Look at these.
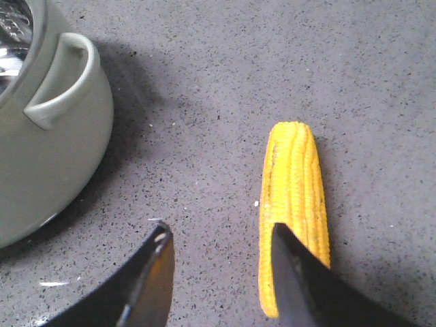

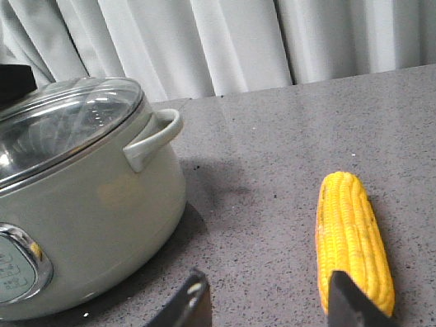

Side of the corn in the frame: right.
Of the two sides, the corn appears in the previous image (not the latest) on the right.
